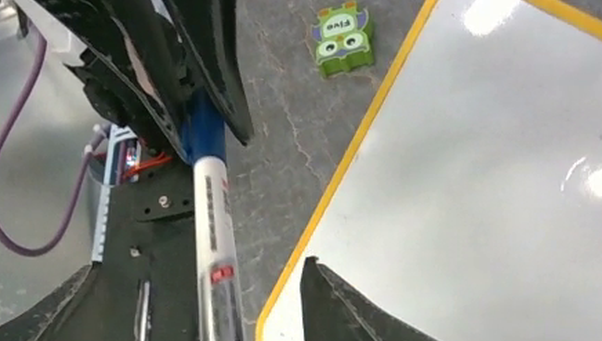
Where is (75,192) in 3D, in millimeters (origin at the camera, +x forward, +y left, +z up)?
(587, 232, -22)

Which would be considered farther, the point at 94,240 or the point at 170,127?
the point at 94,240

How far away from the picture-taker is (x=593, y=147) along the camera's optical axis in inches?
10.11

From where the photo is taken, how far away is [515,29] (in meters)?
0.28

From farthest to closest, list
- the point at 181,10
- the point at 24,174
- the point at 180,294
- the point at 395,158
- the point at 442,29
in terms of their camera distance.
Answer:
the point at 24,174 > the point at 180,294 > the point at 395,158 > the point at 442,29 > the point at 181,10

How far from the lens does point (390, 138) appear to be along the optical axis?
1.085ft

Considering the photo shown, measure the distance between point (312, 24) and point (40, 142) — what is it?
1.077 ft

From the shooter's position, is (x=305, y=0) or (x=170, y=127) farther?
(x=305, y=0)

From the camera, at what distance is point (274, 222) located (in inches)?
19.69

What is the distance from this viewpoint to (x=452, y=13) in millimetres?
303

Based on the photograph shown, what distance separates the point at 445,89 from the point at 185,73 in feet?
0.47

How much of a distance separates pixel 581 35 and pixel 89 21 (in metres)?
0.20

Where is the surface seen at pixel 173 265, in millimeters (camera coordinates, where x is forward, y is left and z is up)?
(505, 111, -83)

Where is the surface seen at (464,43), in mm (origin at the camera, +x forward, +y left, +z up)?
(299, -75, 59)

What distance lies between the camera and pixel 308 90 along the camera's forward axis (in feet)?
1.86

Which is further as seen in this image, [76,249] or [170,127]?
[76,249]

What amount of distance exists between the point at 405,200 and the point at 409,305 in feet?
0.18

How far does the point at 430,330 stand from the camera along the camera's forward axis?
0.31 meters

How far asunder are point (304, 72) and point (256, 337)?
26.8 centimetres

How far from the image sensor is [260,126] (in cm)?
56.2

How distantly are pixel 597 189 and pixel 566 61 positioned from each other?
0.177 feet

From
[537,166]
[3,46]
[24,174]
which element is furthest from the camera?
[3,46]

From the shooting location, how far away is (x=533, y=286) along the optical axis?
0.27 metres
